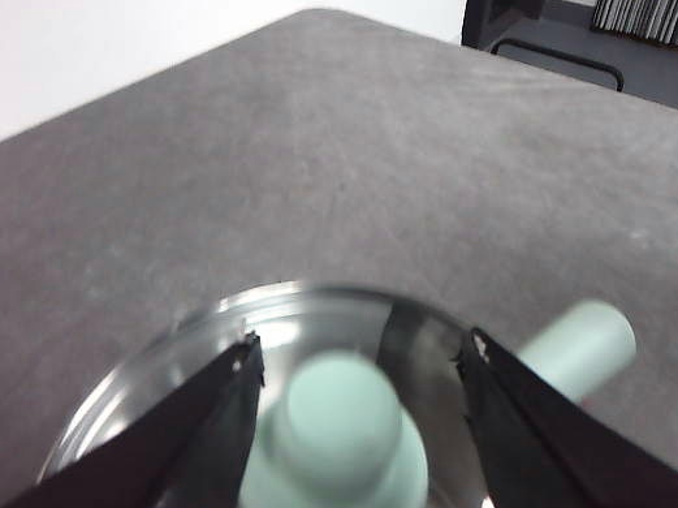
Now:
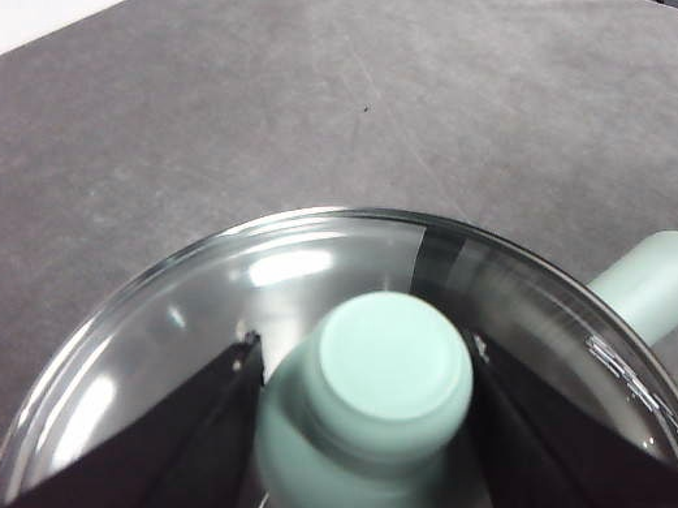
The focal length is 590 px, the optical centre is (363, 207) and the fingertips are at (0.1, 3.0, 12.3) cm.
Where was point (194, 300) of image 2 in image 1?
[189, 364]
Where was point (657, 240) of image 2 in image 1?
[581, 311]
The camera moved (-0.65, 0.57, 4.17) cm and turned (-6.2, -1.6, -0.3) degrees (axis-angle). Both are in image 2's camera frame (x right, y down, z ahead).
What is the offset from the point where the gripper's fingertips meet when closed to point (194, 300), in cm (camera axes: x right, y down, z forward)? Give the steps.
Same point in image 1: (189, 364)
Lens distortion: small
Without the rotation = (189, 364) rotated by (6.2, 1.6, 0.3) degrees = (210, 296)
Shift in x = 210 - 194 = 16 px
Pixels from centre = 210 - 363 = -153 px
Depth = (focal length * move right - pixels from centre * move ahead) / shift = (590 * (-0.65) - (-153) * 4.17) / 16 = (-383.5 - (-638.01)) / 16 = 254.51 / 16 = 15.9 cm
Right of the camera = (x - centre x) * depth / focal length = (194 - 363) * 15.9 / 590 = -4.6 cm
Down from the camera = (y - centre y) * depth / focal length = (300 - 207) * 15.9 / 590 = 2.5 cm
Offset = (right, down, depth) - fingertips = (-4.6, 2.5, 15.9) - (0.1, 3.0, 12.3) = (-4.7, -0.5, 3.6) cm
Between the fingers? no
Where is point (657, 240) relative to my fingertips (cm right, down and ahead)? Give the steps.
Same point in image 1: (581, 311)
Lens distortion: small
Without the rotation = (581, 311) rotated by (6.2, 1.6, 0.3) degrees = (597, 248)
Shift in x = 597 - 657 = -60 px
Pixels from centre = 597 - 363 = 234 px
Depth = (focal length * move right - pixels from centre * move ahead) / shift = (590 * (-0.65) - 234 * 4.17) / (-60) = (-383.5 - 975.78) / (-60) = -1359.28 / (-60) = 22.7 cm
Right of the camera = (x - centre x) * depth / focal length = (657 - 363) * 22.7 / 590 = 11.3 cm
Down from the camera = (y - centre y) * depth / focal length = (240 - 207) * 22.7 / 590 = 1.3 cm
Offset = (right, down, depth) - fingertips = (11.3, 1.3, 22.7) - (0.1, 3.0, 12.3) = (11.2, -1.7, 10.4) cm
Between the fingers? no
